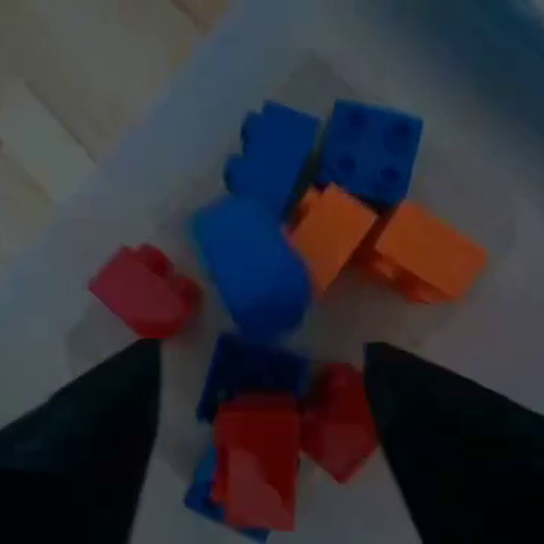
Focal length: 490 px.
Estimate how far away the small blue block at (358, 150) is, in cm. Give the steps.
Physical size ≈ 3.1 cm
Opposite edges: (323, 142), (412, 164)
Size in the image = √((412 - 323)² + (164 - 142)²) = 92 px
Distance from the camera = focal length · physical size / size in the image = 490 · 3.1 / 92 = 16.5 cm
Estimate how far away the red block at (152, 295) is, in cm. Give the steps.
Physical size ≈ 3.2 cm
Opposite edges: (111, 258), (183, 324)
Size in the image = √((183 - 111)² + (324 - 258)²) = 98 px
Distance from the camera = focal length · physical size / size in the image = 490 · 3.2 / 98 = 16.0 cm
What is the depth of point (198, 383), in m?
0.19
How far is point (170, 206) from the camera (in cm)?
19.4
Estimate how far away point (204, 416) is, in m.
0.17
